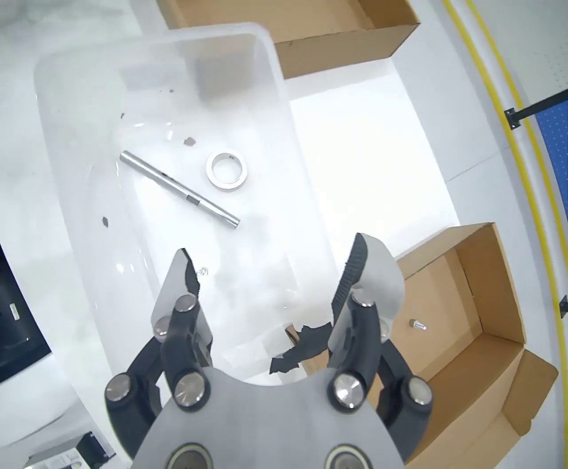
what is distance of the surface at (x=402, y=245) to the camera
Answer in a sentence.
From the lens, the surface at (x=402, y=245) is about 332 mm away.
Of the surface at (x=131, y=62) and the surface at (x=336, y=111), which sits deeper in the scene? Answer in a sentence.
Measured from the camera, the farther of the surface at (x=131, y=62) and the surface at (x=336, y=111) is the surface at (x=336, y=111).
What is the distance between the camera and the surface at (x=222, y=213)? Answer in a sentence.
The surface at (x=222, y=213) lies at roughly 263 mm from the camera.
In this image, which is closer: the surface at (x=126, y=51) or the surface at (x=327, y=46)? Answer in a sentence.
Between the surface at (x=126, y=51) and the surface at (x=327, y=46), the lens is nearest to the surface at (x=126, y=51).
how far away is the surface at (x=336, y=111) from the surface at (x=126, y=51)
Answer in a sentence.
The distance separating the surface at (x=126, y=51) and the surface at (x=336, y=111) is roughly 272 mm.
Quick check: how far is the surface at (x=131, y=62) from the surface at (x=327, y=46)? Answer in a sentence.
In the real scene, the surface at (x=131, y=62) and the surface at (x=327, y=46) are separated by 233 mm, point to point.
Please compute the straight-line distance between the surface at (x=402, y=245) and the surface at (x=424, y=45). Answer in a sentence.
A string stretched from the surface at (x=402, y=245) to the surface at (x=424, y=45) would measure 1556 mm.
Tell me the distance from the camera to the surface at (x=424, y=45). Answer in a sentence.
The distance between the camera and the surface at (x=424, y=45) comes out to 1123 mm.
